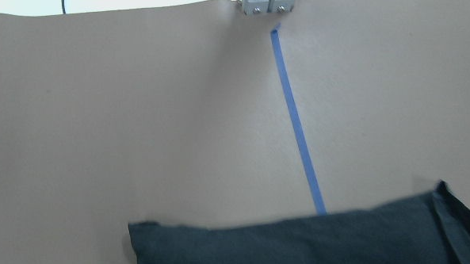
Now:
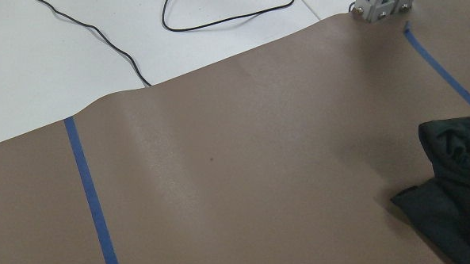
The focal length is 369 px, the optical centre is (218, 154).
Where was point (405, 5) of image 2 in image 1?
[282, 7]
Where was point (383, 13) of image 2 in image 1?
[257, 9]
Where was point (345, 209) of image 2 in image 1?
[129, 161]
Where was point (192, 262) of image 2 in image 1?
out of view
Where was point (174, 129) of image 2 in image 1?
[31, 57]
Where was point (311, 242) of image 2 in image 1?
[87, 177]
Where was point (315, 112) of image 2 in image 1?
[153, 77]
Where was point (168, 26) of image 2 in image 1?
out of view
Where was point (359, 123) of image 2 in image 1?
[183, 97]
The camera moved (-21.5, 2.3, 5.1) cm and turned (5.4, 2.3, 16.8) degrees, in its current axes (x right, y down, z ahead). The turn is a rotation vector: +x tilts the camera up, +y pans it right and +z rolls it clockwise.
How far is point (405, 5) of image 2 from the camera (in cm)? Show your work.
Match in image 1: (282, 7)
Lens distortion: small
Corrected for the turn = (282, 7) rotated by (-5.4, -2.3, -16.8) degrees = (227, 36)
Disparity in x = 227 - 405 = -178 px
Pixels from centre = 227 - 218 = 9 px
Depth = (focal length · move right - pixels from centre · move ahead) / disparity = (369 · (-21.5) - 9 · 5.1) / (-178) = (-7933.5 - 45.9) / (-178) = -7979.4 / (-178) = 44.8 cm
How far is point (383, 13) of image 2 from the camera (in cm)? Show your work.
Match in image 1: (257, 9)
Lens distortion: small
Corrected for the turn = (257, 9) rotated by (-5.4, -2.3, -16.8) degrees = (204, 45)
Disparity in x = 204 - 383 = -179 px
Pixels from centre = 204 - 218 = -14 px
Depth = (focal length · move right - pixels from centre · move ahead) / disparity = (369 · (-21.5) - (-14) · 5.1) / (-179) = (-7933.5 - (-71.4)) / (-179) = -7862.1 / (-179) = 43.9 cm
